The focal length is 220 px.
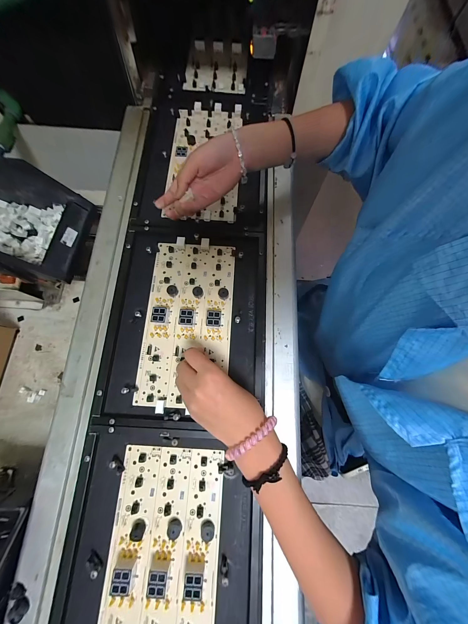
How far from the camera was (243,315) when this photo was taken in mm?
353

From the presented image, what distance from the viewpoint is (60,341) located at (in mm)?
442

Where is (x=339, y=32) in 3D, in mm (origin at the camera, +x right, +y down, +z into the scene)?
(176, -466, 375)

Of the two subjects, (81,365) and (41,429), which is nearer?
(81,365)

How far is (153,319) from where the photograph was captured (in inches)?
13.00

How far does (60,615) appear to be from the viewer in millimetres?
250

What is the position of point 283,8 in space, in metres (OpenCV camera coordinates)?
(0.080, -0.492, 0.364)

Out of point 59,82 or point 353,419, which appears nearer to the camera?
point 353,419

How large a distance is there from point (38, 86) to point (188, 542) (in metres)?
0.83

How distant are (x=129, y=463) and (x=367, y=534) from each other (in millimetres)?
1146

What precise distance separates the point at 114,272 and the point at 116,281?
17 millimetres

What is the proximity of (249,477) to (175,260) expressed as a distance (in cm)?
31.7

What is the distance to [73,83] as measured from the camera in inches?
17.43

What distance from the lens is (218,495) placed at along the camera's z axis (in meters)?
0.29

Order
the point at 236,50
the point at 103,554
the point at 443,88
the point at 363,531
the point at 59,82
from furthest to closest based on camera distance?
the point at 363,531 → the point at 236,50 → the point at 59,82 → the point at 103,554 → the point at 443,88

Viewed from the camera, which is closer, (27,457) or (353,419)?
(353,419)

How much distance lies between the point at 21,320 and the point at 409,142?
2.262 ft

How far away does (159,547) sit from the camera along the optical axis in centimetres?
27.3

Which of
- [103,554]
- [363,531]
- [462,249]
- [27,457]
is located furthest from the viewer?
[363,531]

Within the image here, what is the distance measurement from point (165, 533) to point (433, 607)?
0.26 m

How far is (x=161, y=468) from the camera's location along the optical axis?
297mm

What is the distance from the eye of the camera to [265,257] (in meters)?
0.37

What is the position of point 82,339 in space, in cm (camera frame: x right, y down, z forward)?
(-22.3, 4.0, 33.1)
